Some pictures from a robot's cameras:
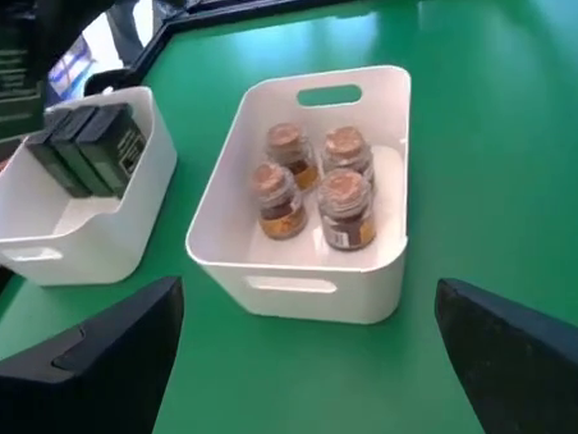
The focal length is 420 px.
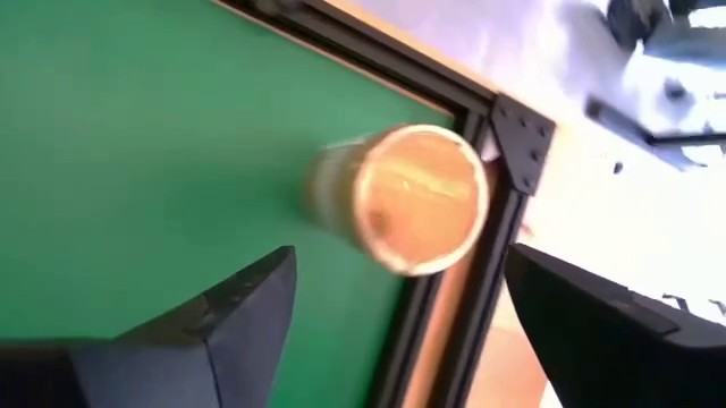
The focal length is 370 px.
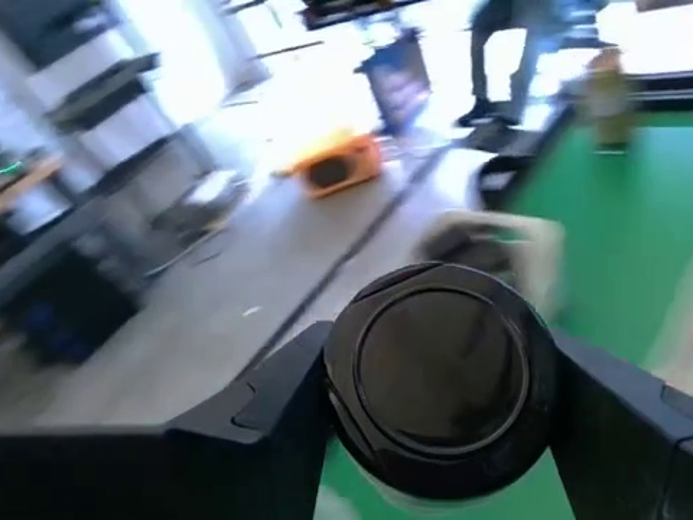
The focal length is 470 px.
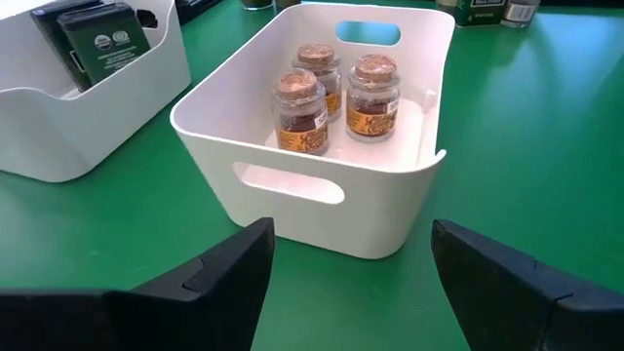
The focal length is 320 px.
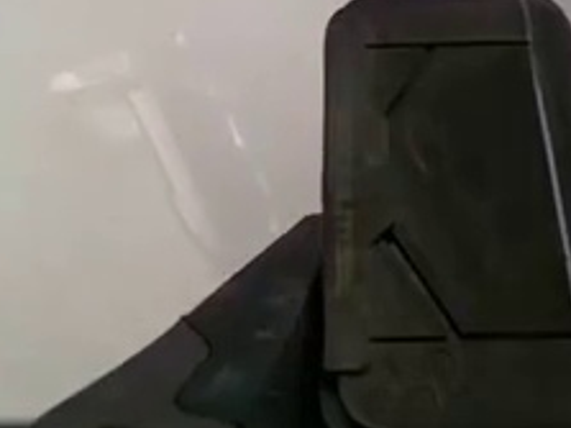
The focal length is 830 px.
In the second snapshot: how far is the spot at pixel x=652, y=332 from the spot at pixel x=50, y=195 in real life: about 25.2 cm
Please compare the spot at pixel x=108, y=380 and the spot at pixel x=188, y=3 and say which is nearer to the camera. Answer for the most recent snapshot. the spot at pixel x=108, y=380
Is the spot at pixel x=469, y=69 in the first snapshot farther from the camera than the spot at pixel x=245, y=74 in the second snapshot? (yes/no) yes
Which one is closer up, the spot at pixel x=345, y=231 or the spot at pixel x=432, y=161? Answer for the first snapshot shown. the spot at pixel x=345, y=231
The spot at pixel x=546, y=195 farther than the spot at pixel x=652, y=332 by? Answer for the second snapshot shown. about 26.8 cm
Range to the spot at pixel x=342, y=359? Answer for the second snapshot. about 26.4 cm
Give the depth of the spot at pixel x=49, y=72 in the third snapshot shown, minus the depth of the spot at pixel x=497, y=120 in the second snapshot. 298.0 cm
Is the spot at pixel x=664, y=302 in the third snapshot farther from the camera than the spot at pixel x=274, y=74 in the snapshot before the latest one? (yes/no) yes
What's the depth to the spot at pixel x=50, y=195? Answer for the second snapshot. about 19.3 cm
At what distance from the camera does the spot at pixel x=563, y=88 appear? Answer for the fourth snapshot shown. about 31.1 cm
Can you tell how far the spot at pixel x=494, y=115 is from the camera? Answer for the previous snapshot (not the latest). about 28.5 cm
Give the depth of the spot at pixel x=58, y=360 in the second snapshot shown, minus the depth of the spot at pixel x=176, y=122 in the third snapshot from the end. -379.4 cm
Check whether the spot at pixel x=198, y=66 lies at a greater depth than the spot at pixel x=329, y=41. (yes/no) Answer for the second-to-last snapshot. yes
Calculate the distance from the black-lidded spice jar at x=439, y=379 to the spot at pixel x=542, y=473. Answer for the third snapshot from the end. about 32.0 cm
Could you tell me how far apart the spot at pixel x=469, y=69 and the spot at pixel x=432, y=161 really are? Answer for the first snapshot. about 14.1 cm
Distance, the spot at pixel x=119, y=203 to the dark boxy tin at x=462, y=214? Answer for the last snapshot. about 11.1 cm
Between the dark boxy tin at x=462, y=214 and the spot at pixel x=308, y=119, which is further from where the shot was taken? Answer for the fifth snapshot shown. the spot at pixel x=308, y=119
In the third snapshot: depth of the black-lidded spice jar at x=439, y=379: about 8.3 cm
